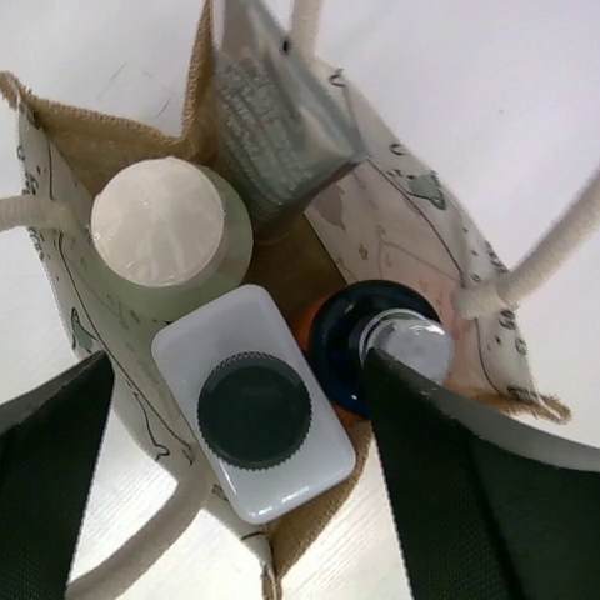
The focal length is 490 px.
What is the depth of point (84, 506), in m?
0.125
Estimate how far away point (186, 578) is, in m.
0.315
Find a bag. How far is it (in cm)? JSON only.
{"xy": [420, 225], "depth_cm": 18.7}
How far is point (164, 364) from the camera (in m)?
0.169
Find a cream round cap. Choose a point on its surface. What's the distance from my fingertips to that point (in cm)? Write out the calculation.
Where the fingertips would meet: pixel (236, 362), depth ≈ 14.9 cm
Cream round cap: pixel (159, 213), depth ≈ 17.0 cm
Forward = object depth - fingertip depth = 17.0 - 14.9 = 2.1 cm
Right of the fingertips ≈ -2.7 cm
Down from the fingertips ≈ -4.9 cm
Straight-line distance = sqrt(forward^2 + right^2 + down^2) = sqrt(2.1^2 + (-2.7)^2 + (-4.9)^2) = 6.0 cm
